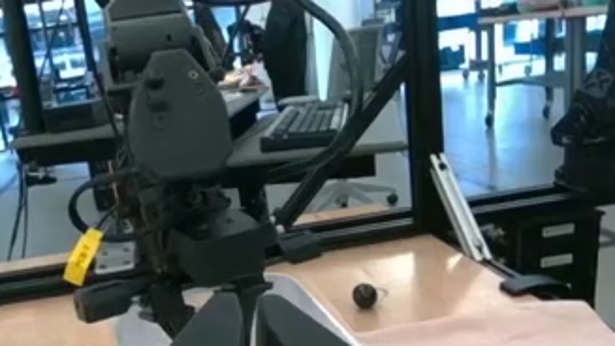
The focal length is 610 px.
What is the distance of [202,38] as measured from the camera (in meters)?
0.441

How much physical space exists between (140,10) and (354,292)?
35.8 cm

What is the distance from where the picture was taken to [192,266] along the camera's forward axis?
0.381m

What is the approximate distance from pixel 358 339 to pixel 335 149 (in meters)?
0.315

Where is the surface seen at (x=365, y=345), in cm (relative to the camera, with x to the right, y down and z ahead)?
(5.0, 15.3, 54.7)

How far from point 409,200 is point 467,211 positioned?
0.402 ft

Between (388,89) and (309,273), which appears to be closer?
(309,273)

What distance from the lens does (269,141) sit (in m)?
1.154

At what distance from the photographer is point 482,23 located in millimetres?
4771

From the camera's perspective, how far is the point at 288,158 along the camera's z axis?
110.7 centimetres

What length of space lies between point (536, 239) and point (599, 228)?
0.086 m

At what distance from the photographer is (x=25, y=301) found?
2.302ft

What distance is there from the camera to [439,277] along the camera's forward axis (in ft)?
2.282

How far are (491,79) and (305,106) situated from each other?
11.320 ft

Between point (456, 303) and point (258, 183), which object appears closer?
point (456, 303)

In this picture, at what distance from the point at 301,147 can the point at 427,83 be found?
365 millimetres

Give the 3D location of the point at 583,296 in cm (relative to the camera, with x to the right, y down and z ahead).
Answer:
(37.0, 17.1, 89.6)

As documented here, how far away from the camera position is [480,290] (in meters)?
0.656

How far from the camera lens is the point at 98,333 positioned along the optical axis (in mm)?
605

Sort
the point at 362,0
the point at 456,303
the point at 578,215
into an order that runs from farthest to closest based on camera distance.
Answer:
the point at 362,0
the point at 578,215
the point at 456,303

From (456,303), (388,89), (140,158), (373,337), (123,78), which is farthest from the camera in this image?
(388,89)

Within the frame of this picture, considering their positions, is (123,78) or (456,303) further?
(456,303)

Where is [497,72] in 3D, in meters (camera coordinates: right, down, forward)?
(1.328, -0.711, 4.749)
